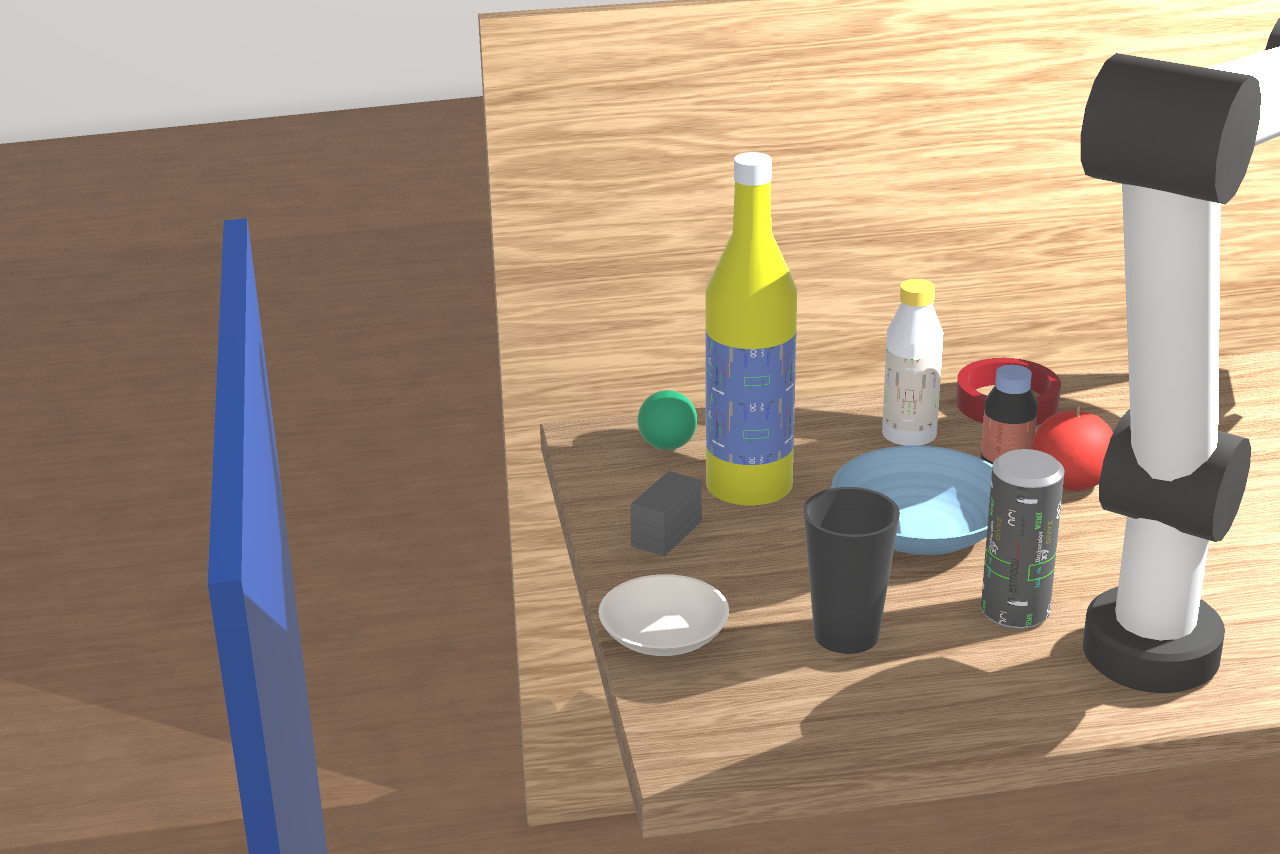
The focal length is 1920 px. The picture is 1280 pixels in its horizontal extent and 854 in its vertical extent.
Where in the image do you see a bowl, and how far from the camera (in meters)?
(663, 614), 1.496 meters

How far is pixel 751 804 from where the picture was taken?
1318mm

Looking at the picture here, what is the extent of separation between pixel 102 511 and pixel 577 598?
1.143 m

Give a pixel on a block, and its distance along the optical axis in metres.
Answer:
[666,513], 1.559 metres

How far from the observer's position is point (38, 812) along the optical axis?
2.412m

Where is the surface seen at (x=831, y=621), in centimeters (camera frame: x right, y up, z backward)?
(14.4, -14.6, -143.9)

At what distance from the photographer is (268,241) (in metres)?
3.994

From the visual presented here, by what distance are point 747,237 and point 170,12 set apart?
10.752 feet

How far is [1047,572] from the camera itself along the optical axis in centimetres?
145.4

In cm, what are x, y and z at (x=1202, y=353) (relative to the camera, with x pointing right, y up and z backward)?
(36.6, 4.8, -124.7)

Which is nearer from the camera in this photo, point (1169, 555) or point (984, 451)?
point (1169, 555)

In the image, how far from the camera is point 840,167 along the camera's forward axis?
2020 mm

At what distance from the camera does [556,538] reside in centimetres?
217.8

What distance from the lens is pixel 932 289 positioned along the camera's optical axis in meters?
1.673

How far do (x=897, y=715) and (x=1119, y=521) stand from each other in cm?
33.9

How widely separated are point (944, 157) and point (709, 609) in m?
0.747

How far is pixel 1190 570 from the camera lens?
1.374 meters

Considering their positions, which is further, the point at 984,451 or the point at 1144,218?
the point at 984,451

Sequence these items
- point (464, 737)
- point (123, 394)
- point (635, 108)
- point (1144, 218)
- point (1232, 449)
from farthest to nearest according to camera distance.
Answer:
point (123, 394), point (464, 737), point (635, 108), point (1232, 449), point (1144, 218)
